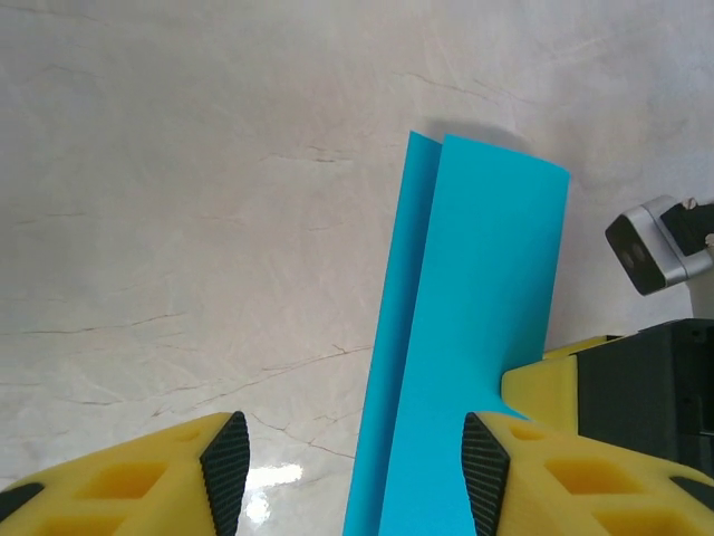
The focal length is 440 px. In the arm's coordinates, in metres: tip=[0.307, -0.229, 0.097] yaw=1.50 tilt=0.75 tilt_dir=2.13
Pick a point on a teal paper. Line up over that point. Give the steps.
Teal paper: pixel (482, 307)
Spot straight below the gripper: (218, 361)
Offset right in the picture ≈ 0.123 m
Offset up in the picture ≈ 0.012 m
Picture right, in the arm's axes = (cos(yaw), sin(yaw)) = (cos(1.50), sin(1.50)) = (0.071, 0.997)
Picture up, in the arm's axes = (-sin(yaw), cos(yaw)) = (-0.997, 0.071)
Move = offset right * picture right + offset up * picture up = 0.123 * (0.071, 0.997) + 0.012 * (-0.997, 0.071) = (-0.003, 0.123) m
Target = tip + move = (0.307, -0.229) + (-0.003, 0.123) = (0.304, -0.106) m
Distance to move = sqrt((-0.003)^2 + 0.123^2) = 0.123 m
Lined up before the move (within 0.02 m)? 0.123 >= 0.02, so no
